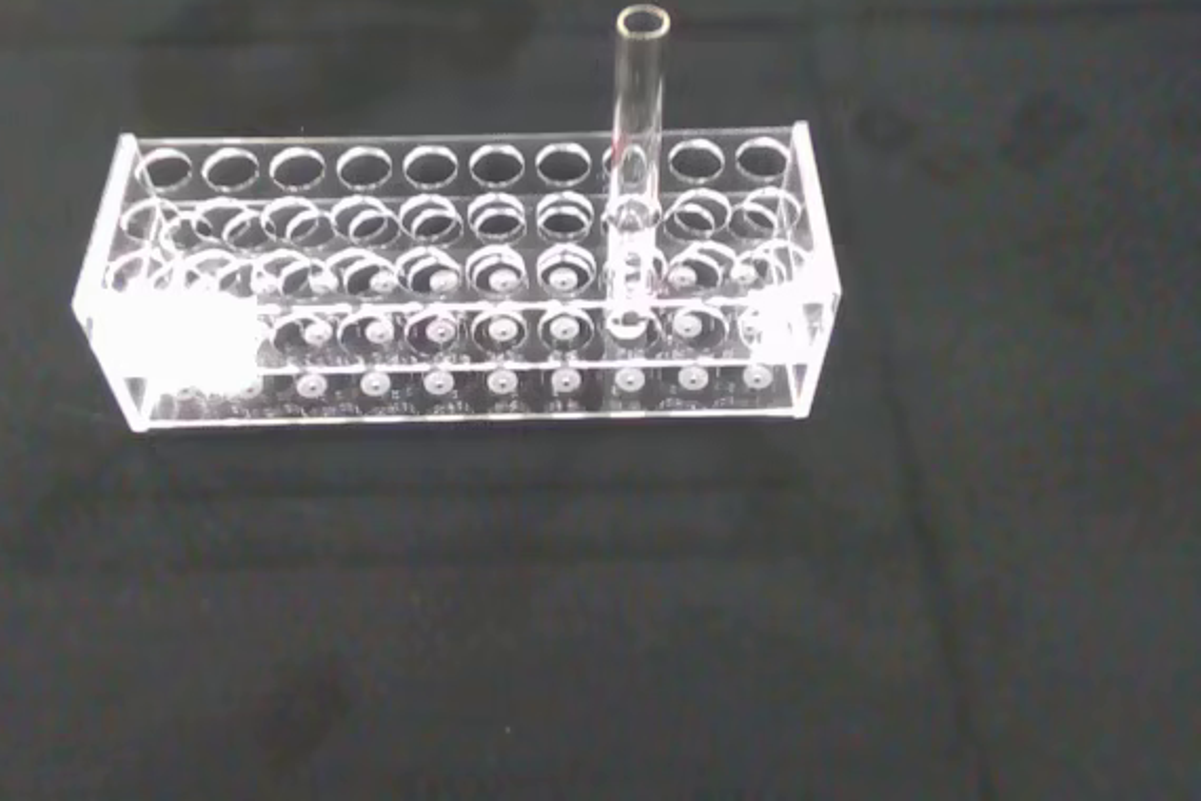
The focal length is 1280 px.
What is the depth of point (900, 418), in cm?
47.2
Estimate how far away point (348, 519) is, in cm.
44.9
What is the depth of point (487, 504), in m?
0.452
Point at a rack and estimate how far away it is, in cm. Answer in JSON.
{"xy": [464, 298], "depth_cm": 45.2}
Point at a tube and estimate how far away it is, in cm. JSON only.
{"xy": [639, 108], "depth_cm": 40.8}
